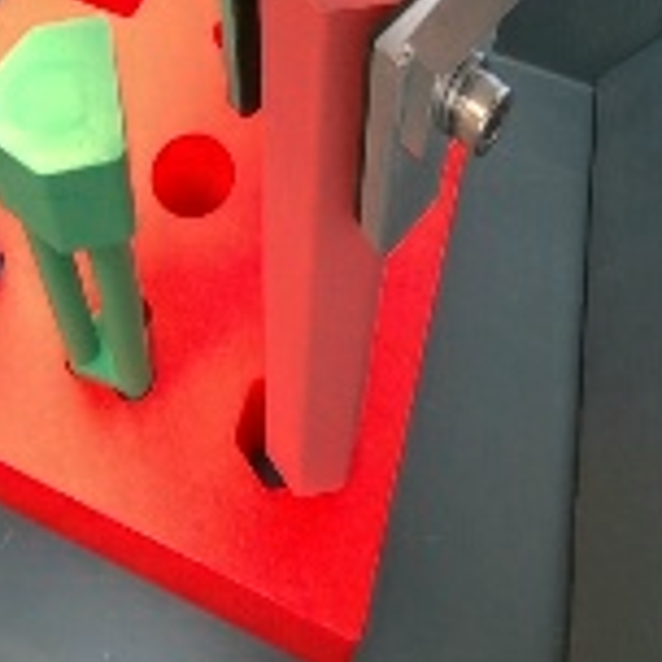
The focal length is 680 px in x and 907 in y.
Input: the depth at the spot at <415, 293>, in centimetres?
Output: 27.5 cm.
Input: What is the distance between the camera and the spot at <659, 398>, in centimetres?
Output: 28.9 cm.
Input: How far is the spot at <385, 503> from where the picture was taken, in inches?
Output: 9.5 in.
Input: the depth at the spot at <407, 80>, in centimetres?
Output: 11.7 cm.
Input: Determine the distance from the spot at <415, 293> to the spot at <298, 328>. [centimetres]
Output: 10.2 cm.
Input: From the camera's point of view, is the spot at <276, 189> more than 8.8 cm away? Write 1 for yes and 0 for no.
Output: 1
